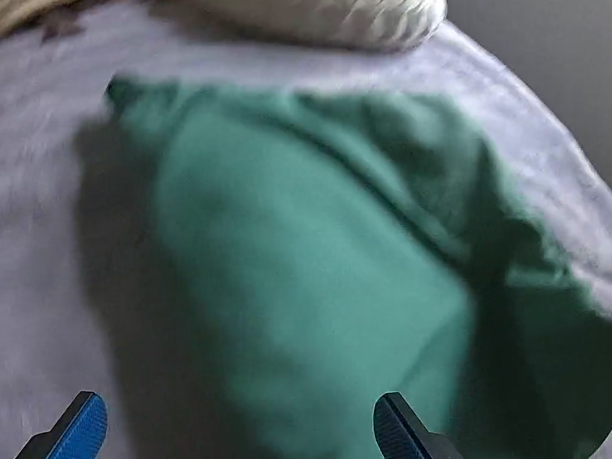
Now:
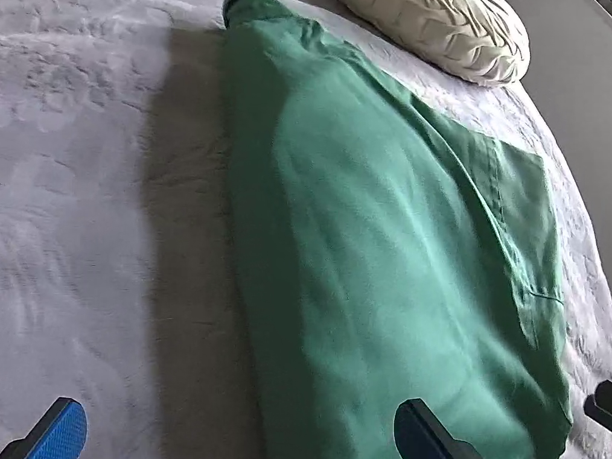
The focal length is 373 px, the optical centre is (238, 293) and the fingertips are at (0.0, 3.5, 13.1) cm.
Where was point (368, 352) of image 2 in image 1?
[284, 371]
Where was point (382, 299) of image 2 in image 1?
[286, 319]
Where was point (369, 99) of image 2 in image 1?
[236, 135]
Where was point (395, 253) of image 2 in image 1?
[290, 270]
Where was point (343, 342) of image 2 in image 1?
[261, 371]
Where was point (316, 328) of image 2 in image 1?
[233, 366]
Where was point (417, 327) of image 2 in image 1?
[333, 333]
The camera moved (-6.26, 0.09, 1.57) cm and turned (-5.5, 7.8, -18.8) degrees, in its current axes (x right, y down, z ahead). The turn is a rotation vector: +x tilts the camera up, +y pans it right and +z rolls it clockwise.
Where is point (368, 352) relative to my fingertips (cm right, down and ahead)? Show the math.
Same point in image 1: (284, 371)
Lens distortion: small
Corrected for the turn = (284, 371) rotated by (5.5, -7.8, 18.8) degrees = (212, 337)
Shift in x = 212 - 368 = -156 px
Pixels from centre = 212 - 238 = -26 px
Depth = (focal length × move right - pixels from centre × move ahead) / shift = (373 × (-6.26) - (-26) × 1.57) / (-156) = (-2334.98 - (-40.82)) / (-156) = -2294.16 / (-156) = 14.7 cm
Right of the camera ≈ 5.4 cm
Down from the camera ≈ 2.4 cm
Offset = (right, down, depth) - fingertips = (5.4, 2.4, 14.7) - (0.0, 3.5, 13.1) = (5.4, -1.1, 1.6) cm
Between the fingers? no
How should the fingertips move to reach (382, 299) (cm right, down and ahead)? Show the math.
Same point in image 1: (286, 319)
Lens distortion: small
Corrected for the turn = (286, 319) rotated by (5.5, -7.8, 18.8) degrees = (231, 289)
Shift in x = 231 - 382 = -151 px
Pixels from centre = 231 - 238 = -7 px
Depth = (focal length × move right - pixels from centre × move ahead) / shift = (373 × (-6.26) - (-7) × 1.57) / (-151) = (-2334.98 - (-10.99)) / (-151) = -2323.99 / (-151) = 15.4 cm
Right of the camera ≈ 6.3 cm
Down from the camera ≈ 0.3 cm
Offset = (right, down, depth) - fingertips = (6.3, 0.3, 15.4) - (0.0, 3.5, 13.1) = (6.3, -3.2, 2.3) cm
Between the fingers? no
